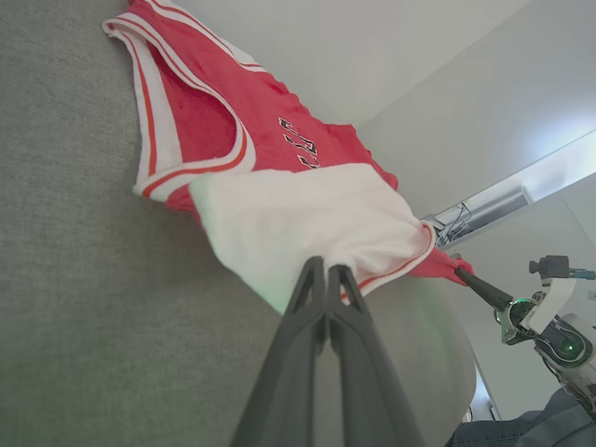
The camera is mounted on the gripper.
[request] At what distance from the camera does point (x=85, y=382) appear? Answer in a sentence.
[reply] Point (x=85, y=382) sits 12.4 centimetres from the camera.
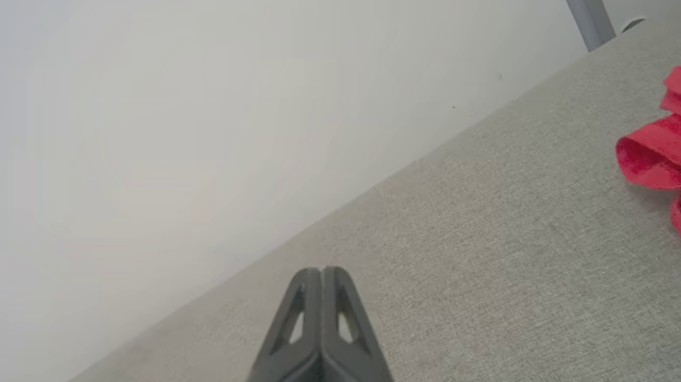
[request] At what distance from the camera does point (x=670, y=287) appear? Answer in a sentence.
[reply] Point (x=670, y=287) sits 20.0 centimetres from the camera.
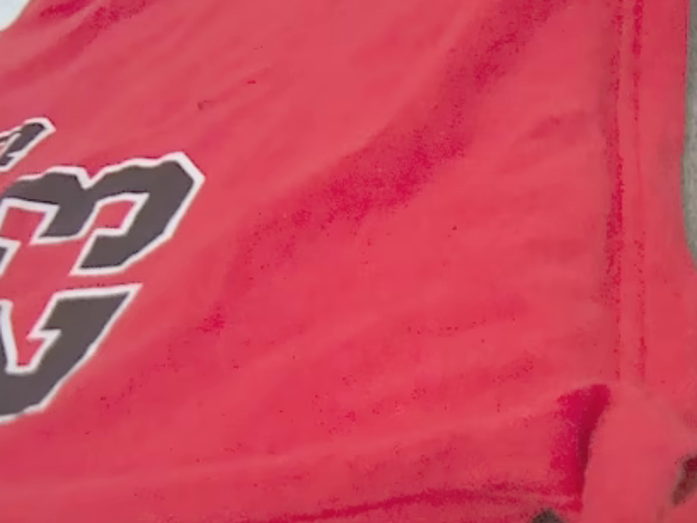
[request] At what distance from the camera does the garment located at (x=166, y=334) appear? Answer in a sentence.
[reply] The garment located at (x=166, y=334) sits 22.1 centimetres from the camera.
